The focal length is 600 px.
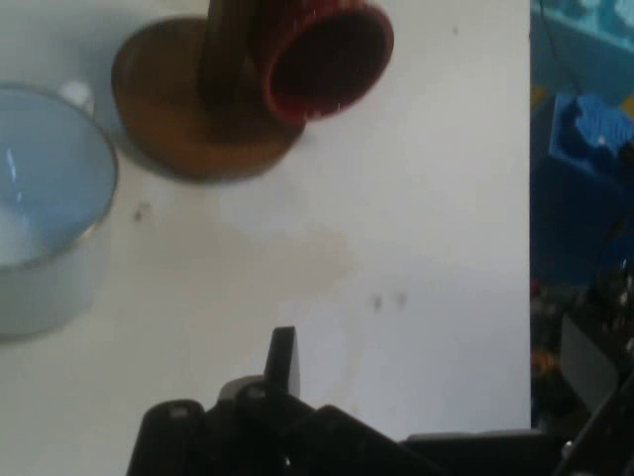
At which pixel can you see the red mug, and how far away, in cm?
(327, 59), 44.6 cm

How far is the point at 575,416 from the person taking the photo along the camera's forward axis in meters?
0.66

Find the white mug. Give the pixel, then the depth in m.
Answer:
[44,208], 0.372 m

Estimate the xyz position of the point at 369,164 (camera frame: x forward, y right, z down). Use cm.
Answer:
(50.3, 4.3, -6.1)

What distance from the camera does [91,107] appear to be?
0.37 metres

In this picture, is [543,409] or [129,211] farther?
[543,409]

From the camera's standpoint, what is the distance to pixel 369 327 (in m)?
0.43

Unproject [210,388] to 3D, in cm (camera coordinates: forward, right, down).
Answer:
(37.2, -6.6, 9.3)

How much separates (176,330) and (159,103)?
168mm

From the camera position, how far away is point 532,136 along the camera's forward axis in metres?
0.93

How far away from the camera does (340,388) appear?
0.40 meters

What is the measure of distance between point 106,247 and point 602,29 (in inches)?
37.38

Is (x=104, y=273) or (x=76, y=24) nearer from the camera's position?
(x=104, y=273)

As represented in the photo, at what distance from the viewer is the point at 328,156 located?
493 mm

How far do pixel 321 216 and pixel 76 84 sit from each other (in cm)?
19.4

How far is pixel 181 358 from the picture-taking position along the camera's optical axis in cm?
37.6

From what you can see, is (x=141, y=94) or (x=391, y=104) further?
(x=391, y=104)

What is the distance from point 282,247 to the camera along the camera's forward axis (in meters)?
0.44

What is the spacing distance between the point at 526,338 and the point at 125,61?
364mm
